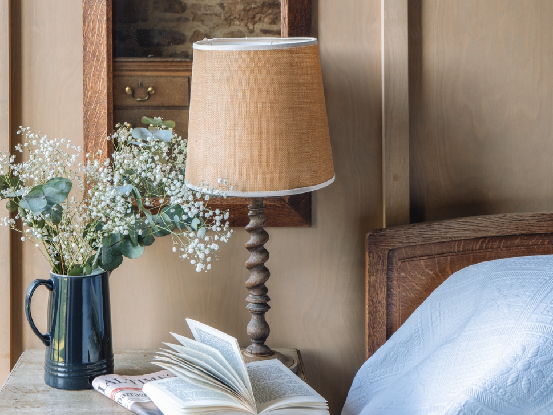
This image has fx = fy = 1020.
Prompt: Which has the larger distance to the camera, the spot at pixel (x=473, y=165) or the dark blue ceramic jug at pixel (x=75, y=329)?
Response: The spot at pixel (x=473, y=165).

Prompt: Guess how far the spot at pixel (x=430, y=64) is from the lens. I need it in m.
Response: 1.78 m.

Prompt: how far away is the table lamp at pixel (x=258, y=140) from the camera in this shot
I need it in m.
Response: 1.50 m.

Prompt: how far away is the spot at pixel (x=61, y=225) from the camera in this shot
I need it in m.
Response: 1.57 m.

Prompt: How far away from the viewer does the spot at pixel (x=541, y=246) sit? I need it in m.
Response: 1.72 m.

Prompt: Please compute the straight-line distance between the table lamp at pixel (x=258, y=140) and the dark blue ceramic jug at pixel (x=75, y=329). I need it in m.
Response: 0.40 m.

